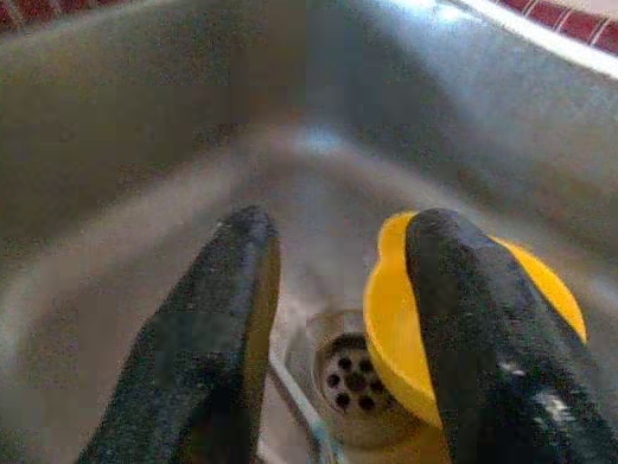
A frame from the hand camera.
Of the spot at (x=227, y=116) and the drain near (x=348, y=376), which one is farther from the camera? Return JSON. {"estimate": "spot at (x=227, y=116)"}
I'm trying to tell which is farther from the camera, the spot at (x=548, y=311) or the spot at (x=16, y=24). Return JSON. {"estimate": "spot at (x=16, y=24)"}
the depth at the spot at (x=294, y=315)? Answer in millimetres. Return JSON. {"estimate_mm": 314}
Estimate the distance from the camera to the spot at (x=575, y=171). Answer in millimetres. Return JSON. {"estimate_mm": 267}
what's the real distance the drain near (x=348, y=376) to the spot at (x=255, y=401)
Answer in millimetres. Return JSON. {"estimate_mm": 233}
